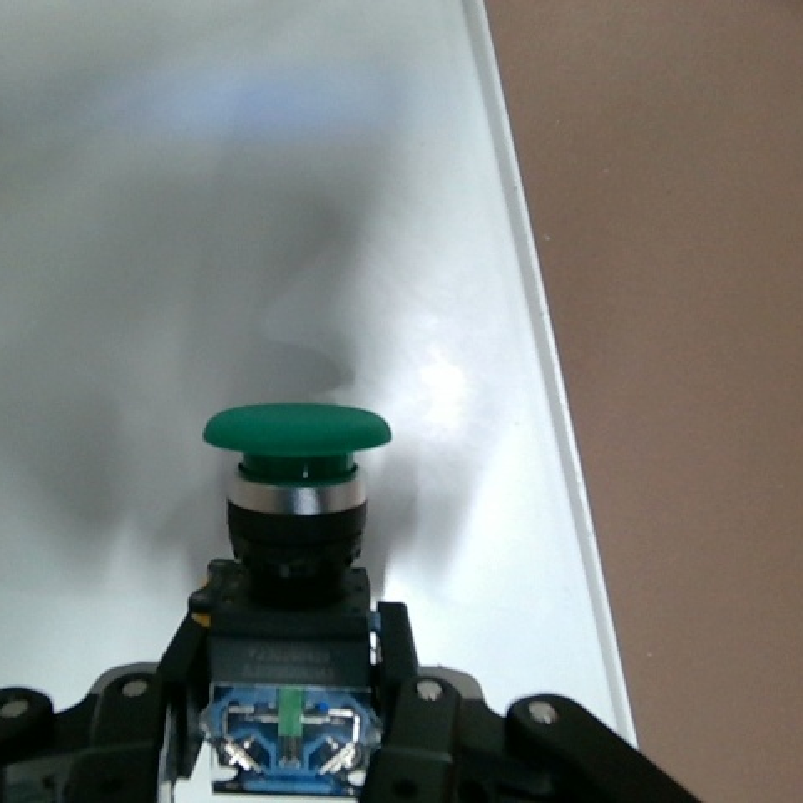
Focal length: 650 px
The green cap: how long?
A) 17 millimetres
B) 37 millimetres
B
